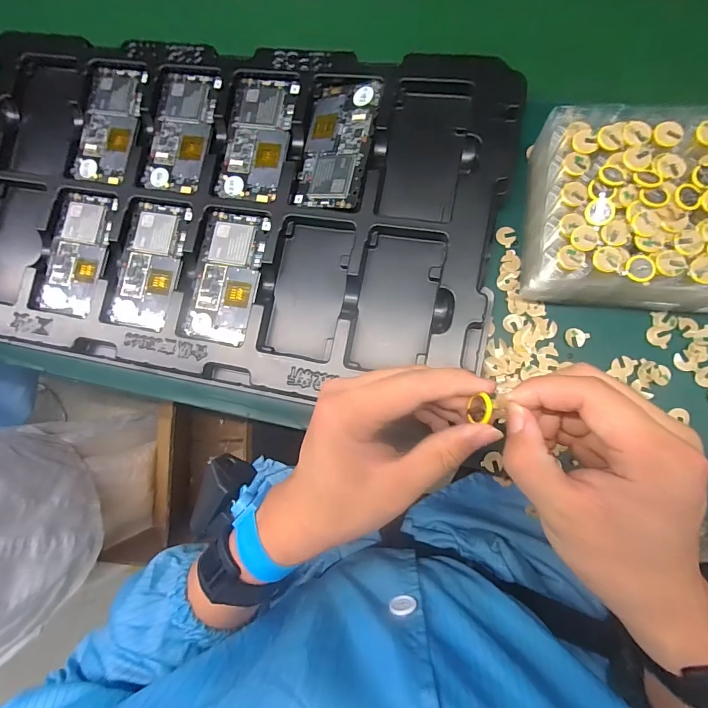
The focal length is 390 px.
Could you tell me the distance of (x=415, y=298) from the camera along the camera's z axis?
358 millimetres

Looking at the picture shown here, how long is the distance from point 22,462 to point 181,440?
0.366 m

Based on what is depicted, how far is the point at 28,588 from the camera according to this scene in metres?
0.468

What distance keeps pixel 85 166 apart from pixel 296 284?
0.879 feet

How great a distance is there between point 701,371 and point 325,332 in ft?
1.063

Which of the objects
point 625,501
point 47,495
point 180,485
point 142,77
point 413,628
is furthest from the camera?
point 180,485

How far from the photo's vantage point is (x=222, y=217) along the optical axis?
0.384 m

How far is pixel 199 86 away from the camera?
0.402 metres

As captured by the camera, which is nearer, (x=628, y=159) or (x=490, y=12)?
(x=628, y=159)

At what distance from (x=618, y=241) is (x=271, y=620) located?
38.5 centimetres

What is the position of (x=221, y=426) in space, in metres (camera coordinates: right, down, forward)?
(-0.314, 0.172, 0.922)

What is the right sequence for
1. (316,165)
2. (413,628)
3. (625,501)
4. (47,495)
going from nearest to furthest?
(625,501) < (413,628) < (316,165) < (47,495)

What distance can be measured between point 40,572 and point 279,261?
49.1cm

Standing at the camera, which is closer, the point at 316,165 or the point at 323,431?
the point at 323,431

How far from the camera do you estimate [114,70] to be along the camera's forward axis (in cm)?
41.2

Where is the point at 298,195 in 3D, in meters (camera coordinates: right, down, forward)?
(-0.054, -0.153, 0.377)

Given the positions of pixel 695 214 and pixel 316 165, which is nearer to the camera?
pixel 695 214

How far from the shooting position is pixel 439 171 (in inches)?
14.14

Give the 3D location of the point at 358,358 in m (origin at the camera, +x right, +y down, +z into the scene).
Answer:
(0.004, 0.004, 0.358)

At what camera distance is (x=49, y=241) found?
41.5 centimetres

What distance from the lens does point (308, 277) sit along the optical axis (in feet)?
1.212

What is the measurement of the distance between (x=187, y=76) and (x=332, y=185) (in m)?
0.202

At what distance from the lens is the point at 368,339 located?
1.182ft
